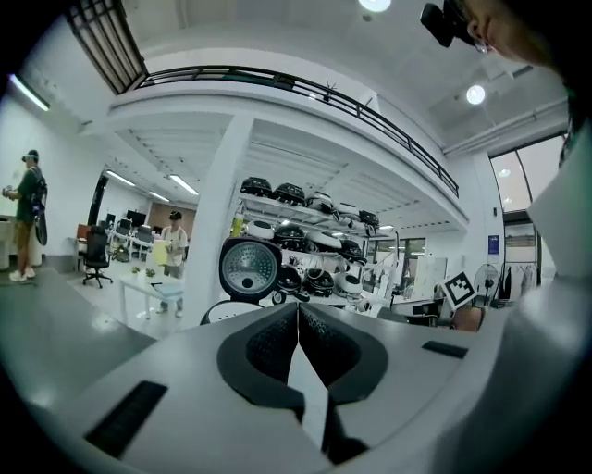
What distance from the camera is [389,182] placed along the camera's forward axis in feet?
6.06

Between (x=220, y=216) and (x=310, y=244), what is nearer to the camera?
(x=220, y=216)

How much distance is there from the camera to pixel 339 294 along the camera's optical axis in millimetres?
1531

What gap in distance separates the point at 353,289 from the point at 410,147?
112.94 inches

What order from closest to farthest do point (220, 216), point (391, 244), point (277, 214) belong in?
point (220, 216)
point (277, 214)
point (391, 244)

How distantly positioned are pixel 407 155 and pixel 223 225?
2.48 meters

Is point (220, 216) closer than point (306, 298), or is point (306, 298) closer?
point (220, 216)

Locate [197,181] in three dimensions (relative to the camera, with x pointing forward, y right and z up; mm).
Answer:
(3504, -2901, 1644)

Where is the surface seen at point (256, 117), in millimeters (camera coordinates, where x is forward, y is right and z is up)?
(1123, -388, 1204)

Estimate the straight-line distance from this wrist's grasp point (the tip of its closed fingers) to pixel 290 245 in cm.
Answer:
116.3

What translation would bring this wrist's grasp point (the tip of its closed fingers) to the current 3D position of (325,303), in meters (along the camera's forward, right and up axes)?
(1.247, 0.299, -0.630)

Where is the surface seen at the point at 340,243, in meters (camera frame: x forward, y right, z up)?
(1.398, 0.466, -0.068)

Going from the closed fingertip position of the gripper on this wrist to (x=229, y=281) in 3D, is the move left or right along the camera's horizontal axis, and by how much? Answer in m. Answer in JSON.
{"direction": "left", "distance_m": 0.291}

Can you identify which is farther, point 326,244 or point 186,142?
point 186,142

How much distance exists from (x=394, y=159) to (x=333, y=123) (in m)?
0.98

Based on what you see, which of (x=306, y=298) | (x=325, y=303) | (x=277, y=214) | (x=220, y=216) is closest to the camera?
(x=220, y=216)

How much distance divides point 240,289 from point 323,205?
1.04m

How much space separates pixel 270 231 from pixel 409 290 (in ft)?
17.40

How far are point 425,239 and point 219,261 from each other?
5847mm

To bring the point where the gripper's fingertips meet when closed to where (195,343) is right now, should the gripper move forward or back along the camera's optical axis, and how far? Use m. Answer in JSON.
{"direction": "back", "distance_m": 0.056}

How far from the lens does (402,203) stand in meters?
2.80

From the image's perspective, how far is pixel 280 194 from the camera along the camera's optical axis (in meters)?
1.25

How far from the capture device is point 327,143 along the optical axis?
137.3 centimetres

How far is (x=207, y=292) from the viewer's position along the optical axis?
38.14 inches

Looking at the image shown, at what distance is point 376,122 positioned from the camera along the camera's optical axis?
1.80 metres

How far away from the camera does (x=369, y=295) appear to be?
1.62 metres

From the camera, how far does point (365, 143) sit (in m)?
1.43
